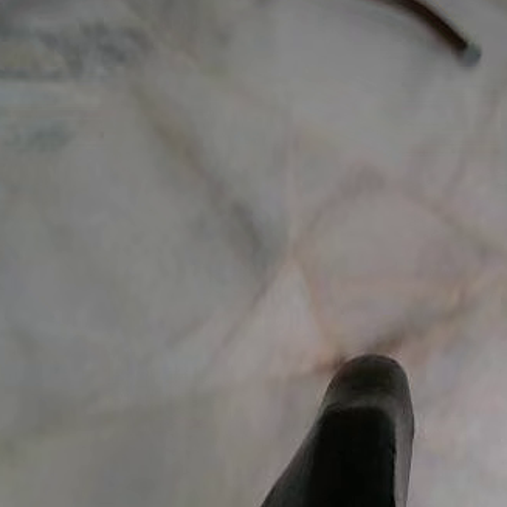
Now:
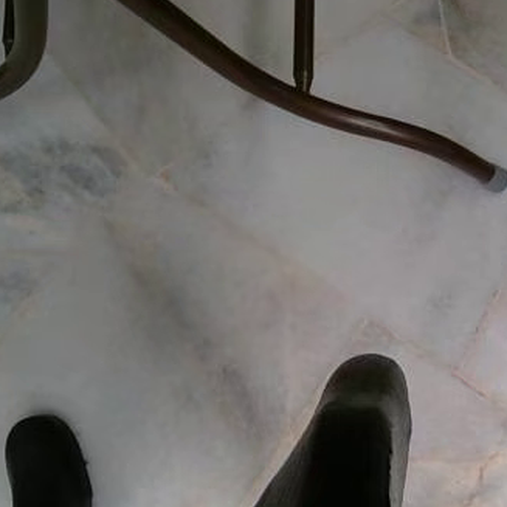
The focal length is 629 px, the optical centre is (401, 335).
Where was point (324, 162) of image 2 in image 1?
[324, 43]
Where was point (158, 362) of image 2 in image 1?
[176, 200]
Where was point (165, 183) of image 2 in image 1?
[186, 58]
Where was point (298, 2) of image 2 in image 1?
out of view
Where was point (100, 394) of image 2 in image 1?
[123, 226]
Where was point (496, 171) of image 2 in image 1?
[469, 45]
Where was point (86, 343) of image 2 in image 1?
[112, 184]
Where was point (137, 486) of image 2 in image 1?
[153, 302]
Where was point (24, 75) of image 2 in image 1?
out of view
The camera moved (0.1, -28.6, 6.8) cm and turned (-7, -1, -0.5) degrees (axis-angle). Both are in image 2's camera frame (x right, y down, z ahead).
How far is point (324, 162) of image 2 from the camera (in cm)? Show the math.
Match in image 1: (324, 43)
Lens distortion: small
Without the rotation = (324, 43) rotated by (7, 1, 0.5) degrees = (333, -56)
Shift in y = -56 - 162 = -218 px
Pixels from centre = -56 - 335 = -391 px
Depth = (focal length · move down - pixels from centre · move ahead) / shift = (629 · (-28.6) - (-391) · 6.8) / (-218) = (-17989.4 - (-2658.8)) / (-218) = -15330.6 / (-218) = 70.3 cm
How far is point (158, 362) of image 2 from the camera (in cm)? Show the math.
Match in image 1: (176, 200)
Lens distortion: small
Without the rotation = (176, 200) rotated by (7, 1, 0.5) degrees = (182, 116)
Shift in y = 116 - 362 = -246 px
Pixels from centre = 116 - 335 = -219 px
Depth = (focal length · move down - pixels from centre · move ahead) / shift = (629 · (-28.6) - (-219) · 6.8) / (-246) = (-17989.4 - (-1489.2)) / (-246) = -16500.2 / (-246) = 67.1 cm
